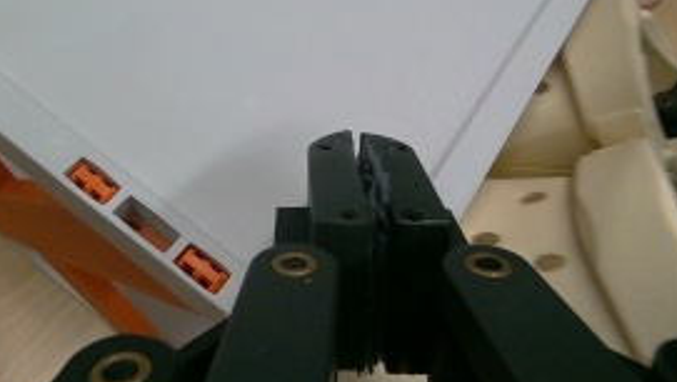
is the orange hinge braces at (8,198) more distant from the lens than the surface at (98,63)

yes

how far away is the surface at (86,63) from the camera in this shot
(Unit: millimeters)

110 millimeters

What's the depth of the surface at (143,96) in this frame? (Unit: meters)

0.111 meters

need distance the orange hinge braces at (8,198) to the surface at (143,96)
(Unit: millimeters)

69 millimeters

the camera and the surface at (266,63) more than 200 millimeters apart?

no

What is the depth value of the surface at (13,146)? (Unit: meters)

0.098 meters

